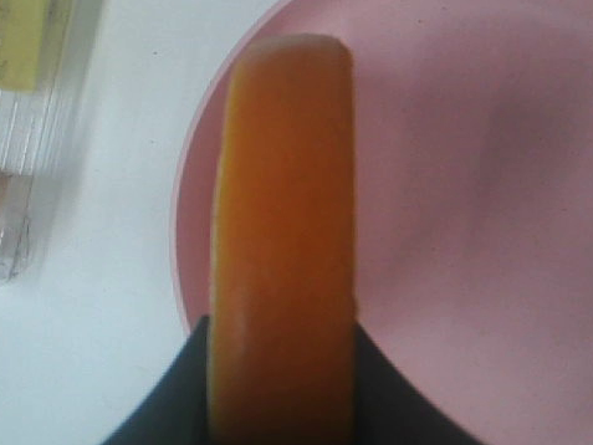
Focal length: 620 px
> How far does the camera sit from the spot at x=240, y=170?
8.2 cm
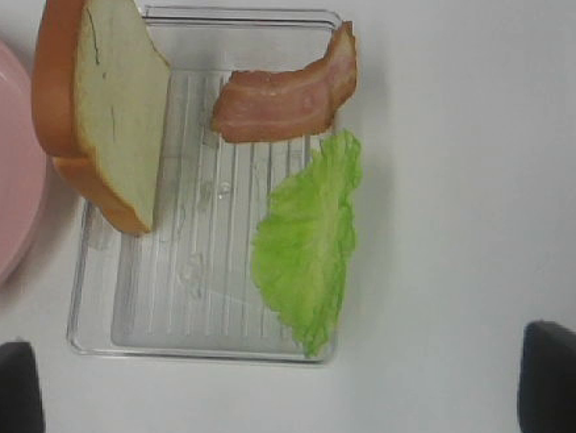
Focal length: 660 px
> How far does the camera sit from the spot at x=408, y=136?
39.9 cm
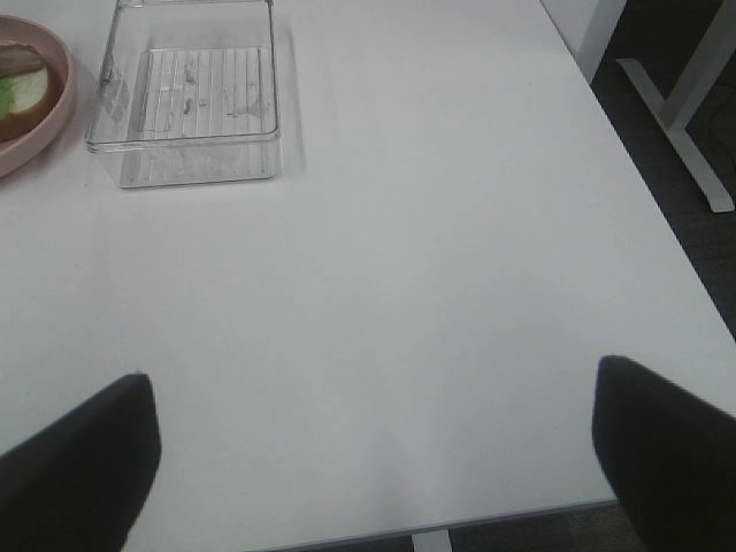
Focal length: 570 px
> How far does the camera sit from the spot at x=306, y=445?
33.0 cm
